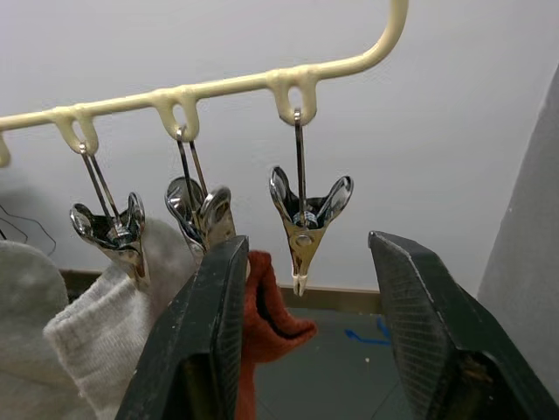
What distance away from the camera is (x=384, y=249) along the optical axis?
94 mm

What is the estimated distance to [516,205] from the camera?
792mm

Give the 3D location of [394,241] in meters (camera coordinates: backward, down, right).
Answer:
(-0.092, 0.009, 0.031)

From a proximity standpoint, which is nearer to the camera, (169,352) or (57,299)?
(169,352)

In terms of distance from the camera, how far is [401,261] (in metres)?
0.082

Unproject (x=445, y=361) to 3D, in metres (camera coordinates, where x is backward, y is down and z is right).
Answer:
(-0.062, 0.029, 0.031)

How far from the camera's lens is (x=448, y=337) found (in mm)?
61

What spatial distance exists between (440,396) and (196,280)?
0.055 m

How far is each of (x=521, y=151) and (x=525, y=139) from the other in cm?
3.0

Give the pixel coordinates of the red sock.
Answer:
(272, 324)

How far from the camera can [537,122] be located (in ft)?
2.379

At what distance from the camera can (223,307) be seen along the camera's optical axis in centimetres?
6.9

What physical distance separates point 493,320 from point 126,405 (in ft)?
0.228

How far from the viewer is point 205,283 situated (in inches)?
2.91

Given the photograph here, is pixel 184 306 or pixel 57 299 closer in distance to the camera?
pixel 184 306

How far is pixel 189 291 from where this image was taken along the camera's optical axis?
0.246 ft

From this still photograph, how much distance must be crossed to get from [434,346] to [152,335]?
5.5 cm

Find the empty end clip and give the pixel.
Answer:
(303, 220)
